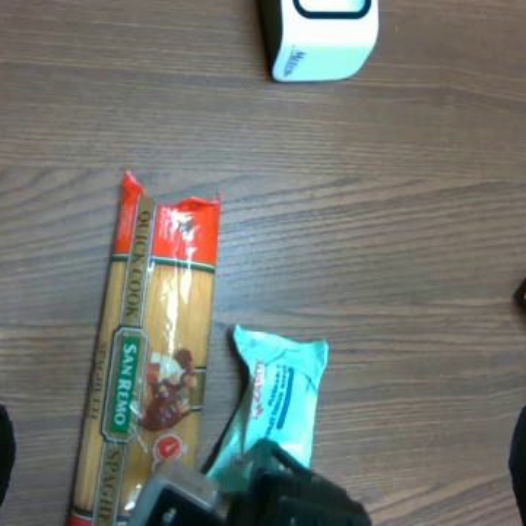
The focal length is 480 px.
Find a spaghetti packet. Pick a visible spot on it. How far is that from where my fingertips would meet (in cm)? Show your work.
Where the fingertips would meet: at (250, 432), depth ≈ 9.5 cm
Spaghetti packet: at (151, 357), depth ≈ 34.0 cm
Forward = object depth - fingertip depth = 34.0 - 9.5 = 24.5 cm
Right of the fingertips ≈ -7.4 cm
Down from the fingertips ≈ 3.3 cm
Total distance = sqrt(forward^2 + right^2 + down^2) = sqrt(24.5^2 + (-7.4)^2 + 3.3^2) = 25.8 cm
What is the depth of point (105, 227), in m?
0.383
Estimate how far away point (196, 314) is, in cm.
36.1
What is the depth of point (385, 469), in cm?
41.2
